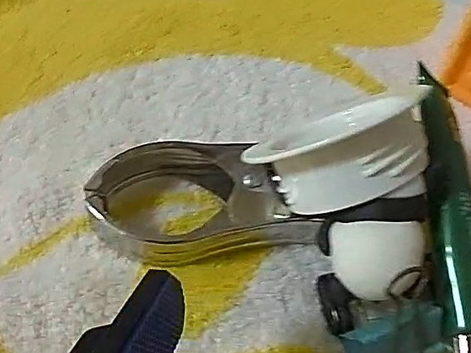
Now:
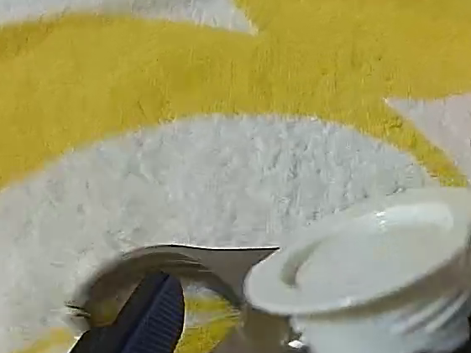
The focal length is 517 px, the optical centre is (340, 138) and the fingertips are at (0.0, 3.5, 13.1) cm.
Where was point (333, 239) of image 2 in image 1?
[305, 133]
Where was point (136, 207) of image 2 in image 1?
[133, 124]
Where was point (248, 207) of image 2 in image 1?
[228, 124]
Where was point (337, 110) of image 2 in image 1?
[296, 53]
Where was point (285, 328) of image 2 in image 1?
[270, 199]
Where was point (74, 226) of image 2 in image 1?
[79, 140]
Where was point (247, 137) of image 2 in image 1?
[222, 72]
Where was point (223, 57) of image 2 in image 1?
[197, 12]
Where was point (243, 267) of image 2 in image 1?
[232, 155]
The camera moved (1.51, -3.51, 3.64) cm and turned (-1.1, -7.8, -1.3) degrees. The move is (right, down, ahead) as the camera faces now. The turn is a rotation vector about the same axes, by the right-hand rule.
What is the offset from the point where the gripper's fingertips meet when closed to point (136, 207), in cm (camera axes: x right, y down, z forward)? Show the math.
Same point in image 1: (133, 124)
Lens distortion: large, but it mostly cancels out here
With the camera's turn undone = (133, 124) rotated by (1.1, 7.8, 1.3) degrees = (211, 111)
Shift in y = 111 - 207 = -96 px
Pixels from centre = 111 - 138 = -27 px
Depth = (focal length * move down - pixels from centre * move ahead) / shift = (517 * (-3.51) - (-27) * 3.64) / (-96) = (-1814.67 - (-98.28)) / (-96) = -1716.39 / (-96) = 17.9 cm
Right of the camera: about -7.5 cm
Down from the camera: about 2.5 cm
Offset = (right, down, depth) - fingertips = (-7.5, 2.5, 17.9) - (0.0, 3.5, 13.1) = (-7.5, -1.0, 4.8) cm
Between the fingers? no
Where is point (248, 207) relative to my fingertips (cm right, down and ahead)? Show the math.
Same point in image 1: (228, 124)
Lens distortion: small
With the camera's turn undone = (228, 124) rotated by (1.1, 7.8, 1.3) degrees = (300, 113)
Shift in y = 113 - 207 = -94 px
Pixels from centre = 113 - 138 = -25 px
Depth = (focal length * move down - pixels from centre * move ahead) / shift = (517 * (-3.51) - (-25) * 3.64) / (-94) = (-1814.67 - (-91)) / (-94) = -1723.67 / (-94) = 18.3 cm
Right of the camera = (x - centre x) * depth / focal length = (248 - 340) * 18.3 / 517 = -3.3 cm
Down from the camera = (y - centre y) * depth / focal length = (207 - 138) * 18.3 / 517 = 2.4 cm
Offset = (right, down, depth) - fingertips = (-3.3, 2.4, 18.3) - (0.0, 3.5, 13.1) = (-3.3, -1.1, 5.2) cm
Between the fingers? no
